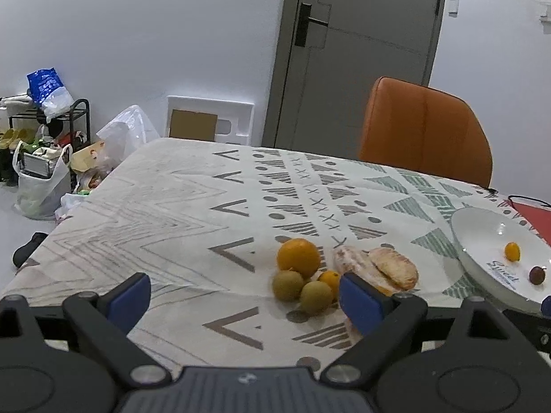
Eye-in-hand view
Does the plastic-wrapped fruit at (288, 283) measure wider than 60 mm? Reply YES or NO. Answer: NO
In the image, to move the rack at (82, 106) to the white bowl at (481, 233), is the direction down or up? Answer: Down
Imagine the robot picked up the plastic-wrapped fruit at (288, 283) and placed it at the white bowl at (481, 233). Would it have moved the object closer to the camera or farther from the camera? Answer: Farther
